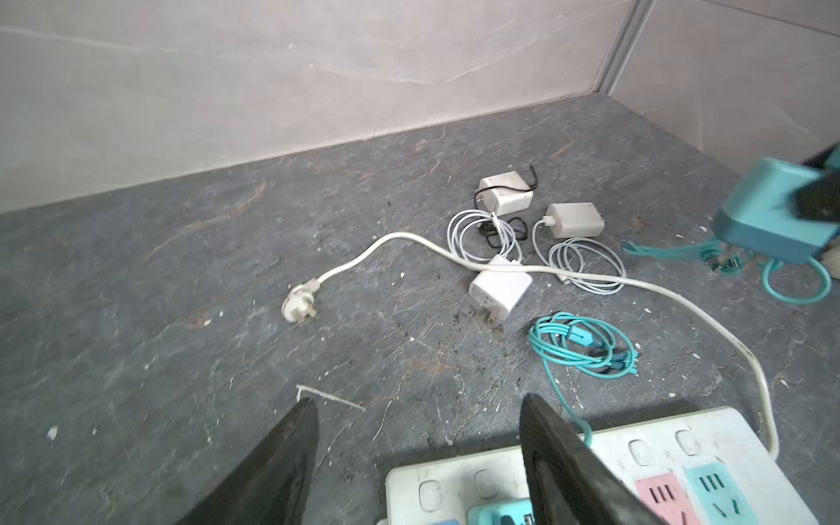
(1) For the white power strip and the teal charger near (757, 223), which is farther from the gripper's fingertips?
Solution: white power strip
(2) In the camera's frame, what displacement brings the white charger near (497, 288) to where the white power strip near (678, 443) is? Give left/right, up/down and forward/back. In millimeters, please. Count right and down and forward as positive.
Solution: 122, 105, -85
